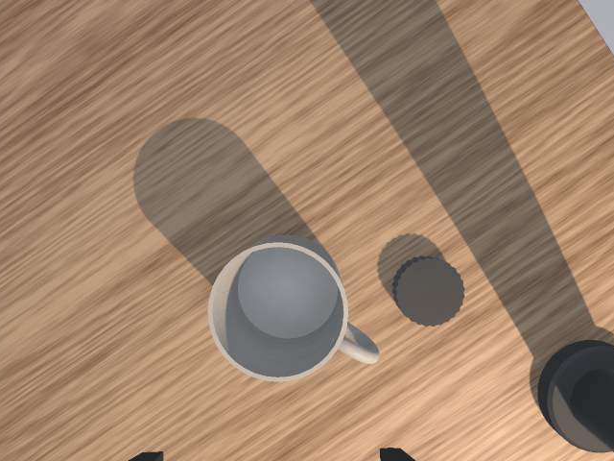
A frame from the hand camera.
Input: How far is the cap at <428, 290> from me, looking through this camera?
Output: 365 millimetres
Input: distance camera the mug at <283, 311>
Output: 386 millimetres
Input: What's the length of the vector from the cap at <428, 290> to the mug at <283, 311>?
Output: 122 millimetres
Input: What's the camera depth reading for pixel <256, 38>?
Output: 382 millimetres
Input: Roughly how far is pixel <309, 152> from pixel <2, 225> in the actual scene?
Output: 267 millimetres
